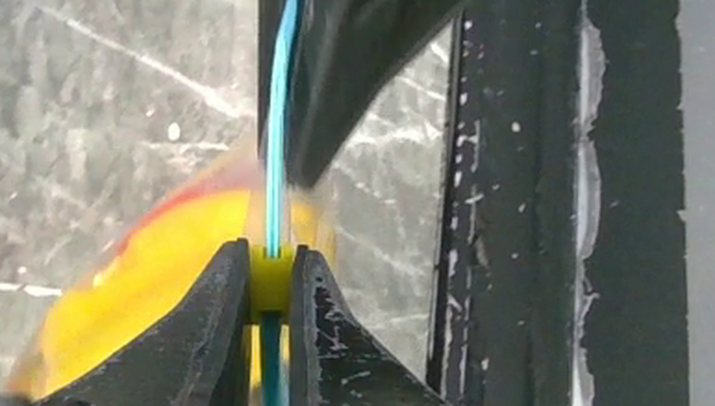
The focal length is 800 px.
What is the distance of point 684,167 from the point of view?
0.411 metres

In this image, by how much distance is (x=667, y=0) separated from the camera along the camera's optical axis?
0.429 meters

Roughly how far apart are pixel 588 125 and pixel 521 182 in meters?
0.046

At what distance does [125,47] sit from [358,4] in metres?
0.274

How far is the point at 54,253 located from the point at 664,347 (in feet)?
0.956

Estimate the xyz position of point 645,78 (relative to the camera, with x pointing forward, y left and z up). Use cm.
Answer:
(41.8, -14.8, 6.4)

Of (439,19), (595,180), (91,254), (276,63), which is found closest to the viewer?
(276,63)

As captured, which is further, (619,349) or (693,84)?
(693,84)

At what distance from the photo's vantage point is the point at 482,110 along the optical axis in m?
0.408

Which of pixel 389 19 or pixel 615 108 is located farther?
pixel 615 108

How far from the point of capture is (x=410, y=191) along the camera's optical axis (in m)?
0.397

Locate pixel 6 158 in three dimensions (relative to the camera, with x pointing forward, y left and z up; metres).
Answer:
(0.377, 0.170, 0.021)

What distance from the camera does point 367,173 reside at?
0.396 metres

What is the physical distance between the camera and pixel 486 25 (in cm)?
41.9

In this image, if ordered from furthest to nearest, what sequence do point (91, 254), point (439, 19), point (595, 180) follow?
1. point (595, 180)
2. point (91, 254)
3. point (439, 19)

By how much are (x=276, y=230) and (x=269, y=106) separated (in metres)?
0.028

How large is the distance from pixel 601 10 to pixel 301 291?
0.355 metres

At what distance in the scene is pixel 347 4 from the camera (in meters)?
0.148

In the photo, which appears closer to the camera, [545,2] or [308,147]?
[308,147]

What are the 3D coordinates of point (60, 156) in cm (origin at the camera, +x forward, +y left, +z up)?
(38.0, 14.5, 2.2)

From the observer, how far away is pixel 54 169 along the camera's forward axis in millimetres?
379

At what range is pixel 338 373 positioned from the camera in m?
0.088

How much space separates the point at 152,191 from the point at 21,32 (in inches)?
4.25
